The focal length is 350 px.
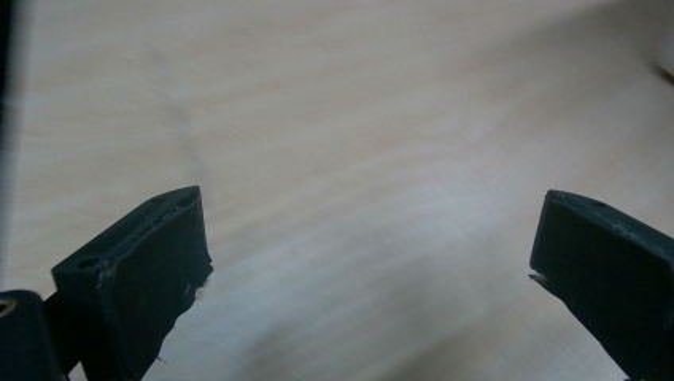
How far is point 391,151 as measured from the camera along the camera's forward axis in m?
0.165

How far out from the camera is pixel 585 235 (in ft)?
0.241

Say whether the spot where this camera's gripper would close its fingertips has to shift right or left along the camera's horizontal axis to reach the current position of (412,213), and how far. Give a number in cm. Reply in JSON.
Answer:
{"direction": "right", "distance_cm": 2.1}

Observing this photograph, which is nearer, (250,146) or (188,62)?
(250,146)

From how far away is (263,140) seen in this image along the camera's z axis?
171 millimetres

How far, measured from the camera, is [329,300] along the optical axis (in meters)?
0.122

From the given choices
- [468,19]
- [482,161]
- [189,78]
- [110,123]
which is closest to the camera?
[482,161]

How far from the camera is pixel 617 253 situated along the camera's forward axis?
6.7 centimetres

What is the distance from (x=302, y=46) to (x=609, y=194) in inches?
7.23

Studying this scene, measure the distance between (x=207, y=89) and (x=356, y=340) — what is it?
0.158 metres

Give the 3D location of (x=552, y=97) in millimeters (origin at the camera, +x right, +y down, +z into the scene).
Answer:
(119, -51, 187)

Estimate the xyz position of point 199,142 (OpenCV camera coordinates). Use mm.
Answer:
(-68, -24, 173)

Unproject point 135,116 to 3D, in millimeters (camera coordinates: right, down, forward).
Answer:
(-108, -40, 185)

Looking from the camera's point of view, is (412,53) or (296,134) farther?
(412,53)

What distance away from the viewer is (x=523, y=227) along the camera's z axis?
0.452ft

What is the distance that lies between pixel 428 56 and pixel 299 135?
3.99 inches

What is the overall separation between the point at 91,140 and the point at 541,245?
203 mm

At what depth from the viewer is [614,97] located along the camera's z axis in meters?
0.186

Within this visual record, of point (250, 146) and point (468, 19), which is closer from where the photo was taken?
point (250, 146)

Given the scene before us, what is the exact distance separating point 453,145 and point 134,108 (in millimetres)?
172

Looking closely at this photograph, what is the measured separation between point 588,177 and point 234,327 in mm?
162

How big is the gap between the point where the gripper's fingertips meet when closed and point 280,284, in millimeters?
44

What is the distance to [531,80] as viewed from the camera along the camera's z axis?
0.645 ft

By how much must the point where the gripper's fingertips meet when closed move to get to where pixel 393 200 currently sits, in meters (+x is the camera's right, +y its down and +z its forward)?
(0.014, -0.002, 0.035)

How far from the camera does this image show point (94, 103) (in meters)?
0.192

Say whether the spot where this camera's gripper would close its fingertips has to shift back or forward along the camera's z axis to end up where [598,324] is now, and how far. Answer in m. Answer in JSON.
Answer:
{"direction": "back", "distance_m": 0.040}

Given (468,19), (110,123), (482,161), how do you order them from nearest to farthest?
(482,161) < (110,123) < (468,19)
